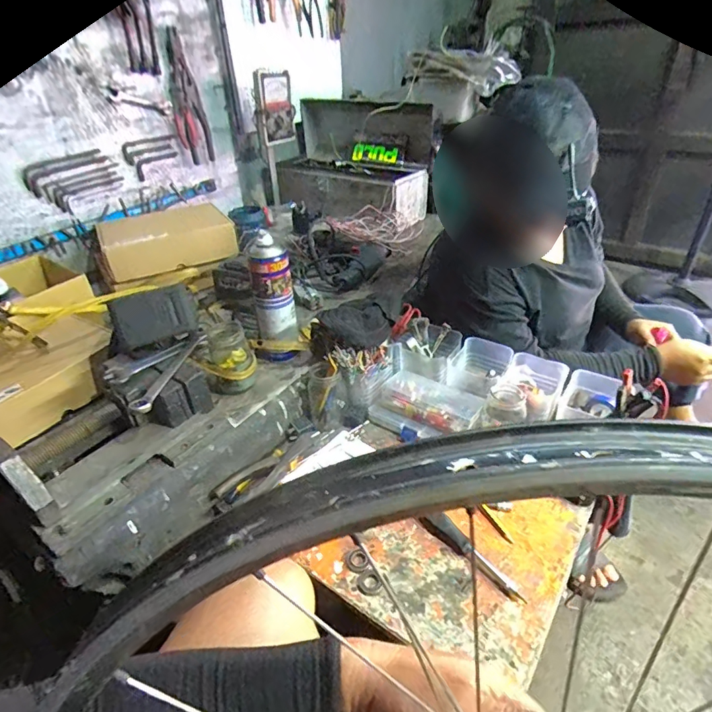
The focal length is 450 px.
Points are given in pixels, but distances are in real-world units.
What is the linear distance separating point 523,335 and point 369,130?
894 millimetres

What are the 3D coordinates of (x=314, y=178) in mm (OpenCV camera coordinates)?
(-123, -528, 1348)

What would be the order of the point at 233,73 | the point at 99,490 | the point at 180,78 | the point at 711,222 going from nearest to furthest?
the point at 99,490 < the point at 180,78 < the point at 233,73 < the point at 711,222

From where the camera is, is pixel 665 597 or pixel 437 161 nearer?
pixel 665 597

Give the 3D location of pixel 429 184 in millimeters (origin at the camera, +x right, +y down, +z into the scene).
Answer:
(221, -517, 1372)

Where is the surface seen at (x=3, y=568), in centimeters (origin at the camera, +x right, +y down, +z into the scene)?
(-63.1, 38.0, 81.4)

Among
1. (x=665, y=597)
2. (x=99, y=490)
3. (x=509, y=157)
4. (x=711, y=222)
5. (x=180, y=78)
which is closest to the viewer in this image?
(x=99, y=490)

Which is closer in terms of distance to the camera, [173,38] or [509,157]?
[509,157]

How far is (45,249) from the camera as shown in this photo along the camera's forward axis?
3.154 feet

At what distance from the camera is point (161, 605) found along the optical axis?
0.561ft

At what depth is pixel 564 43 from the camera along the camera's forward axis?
2.078 metres

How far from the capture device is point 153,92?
3.616 feet

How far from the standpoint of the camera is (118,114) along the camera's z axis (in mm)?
1027

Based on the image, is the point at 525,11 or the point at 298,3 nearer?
the point at 298,3

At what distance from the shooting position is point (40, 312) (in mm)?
791

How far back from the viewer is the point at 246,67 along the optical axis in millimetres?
1244

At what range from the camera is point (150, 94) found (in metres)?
1.084

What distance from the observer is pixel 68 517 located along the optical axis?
0.536m

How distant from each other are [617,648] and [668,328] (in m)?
0.639

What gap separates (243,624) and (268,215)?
1.248 meters

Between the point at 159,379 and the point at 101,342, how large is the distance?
0.216 metres

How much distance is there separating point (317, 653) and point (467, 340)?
57.8cm

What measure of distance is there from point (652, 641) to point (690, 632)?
0.083 m
